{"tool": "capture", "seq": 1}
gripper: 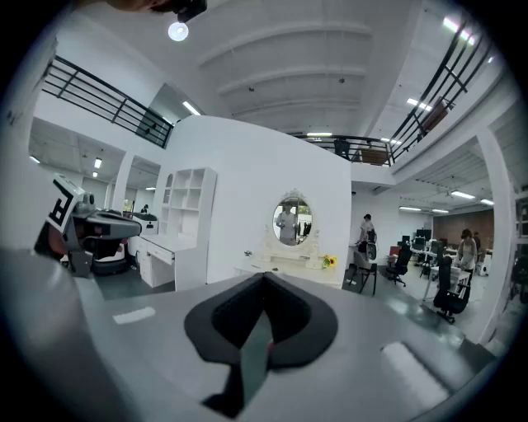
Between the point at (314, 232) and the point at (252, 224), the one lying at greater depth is the point at (252, 224).
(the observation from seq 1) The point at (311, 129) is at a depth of 16.4ft.
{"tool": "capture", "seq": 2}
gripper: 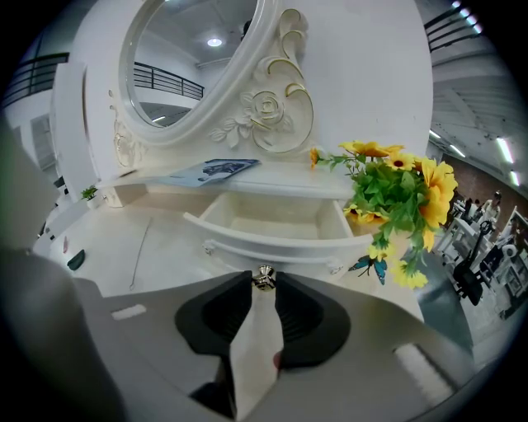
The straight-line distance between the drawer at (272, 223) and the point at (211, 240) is 0.3ft.
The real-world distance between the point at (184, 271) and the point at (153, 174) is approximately 0.6ft.
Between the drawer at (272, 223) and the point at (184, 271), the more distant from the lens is the drawer at (272, 223).
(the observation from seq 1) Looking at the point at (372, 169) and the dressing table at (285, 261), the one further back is the point at (372, 169).
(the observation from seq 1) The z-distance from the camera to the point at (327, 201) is 4.4ft.
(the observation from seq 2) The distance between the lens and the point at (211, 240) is 0.4ft.
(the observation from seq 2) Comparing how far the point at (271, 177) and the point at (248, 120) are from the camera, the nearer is the point at (271, 177).
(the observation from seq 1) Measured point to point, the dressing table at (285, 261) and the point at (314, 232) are 1.6ft apart.
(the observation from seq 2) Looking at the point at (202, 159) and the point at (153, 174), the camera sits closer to the point at (153, 174).
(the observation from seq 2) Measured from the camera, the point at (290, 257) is 0.3ft away.
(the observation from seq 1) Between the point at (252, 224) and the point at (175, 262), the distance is 3.6ft.
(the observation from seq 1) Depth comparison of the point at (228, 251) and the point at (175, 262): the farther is the point at (228, 251).
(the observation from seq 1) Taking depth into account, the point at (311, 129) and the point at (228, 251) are 20.2ft apart.
